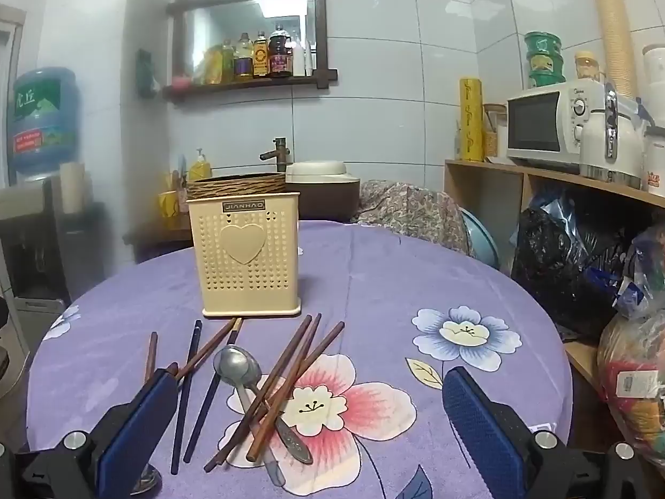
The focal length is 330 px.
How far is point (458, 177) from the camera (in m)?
1.374
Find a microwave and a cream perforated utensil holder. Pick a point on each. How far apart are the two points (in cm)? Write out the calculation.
Microwave: at (547, 118), depth ≈ 70.3 cm
Cream perforated utensil holder: at (244, 237), depth ≈ 39.8 cm
Gap across the image ≈ 89.5 cm
Depth gap = 70.3 − 39.8 = 30.5 cm
Total distance = √(gap across the image² + depth gap²) = √(89.5² + 30.5²) = 94.6 cm
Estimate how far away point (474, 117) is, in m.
1.096
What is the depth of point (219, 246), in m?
0.402
